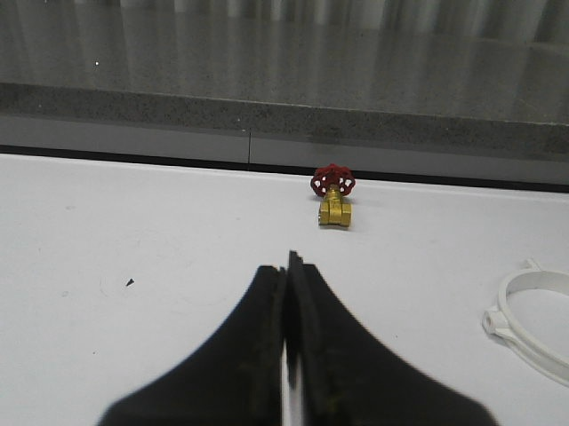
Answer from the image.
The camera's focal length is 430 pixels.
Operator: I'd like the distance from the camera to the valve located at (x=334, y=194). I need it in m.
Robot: Approximately 0.491 metres
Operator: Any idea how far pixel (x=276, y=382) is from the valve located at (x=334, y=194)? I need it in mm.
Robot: Approximately 427 millimetres
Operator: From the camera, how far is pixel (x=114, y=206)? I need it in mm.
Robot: Approximately 495 millimetres
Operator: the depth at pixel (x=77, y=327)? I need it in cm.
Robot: Approximately 34.2 centimetres
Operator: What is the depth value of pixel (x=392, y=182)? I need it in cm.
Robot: Approximately 57.9 centimetres
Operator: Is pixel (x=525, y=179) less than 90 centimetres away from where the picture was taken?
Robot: Yes
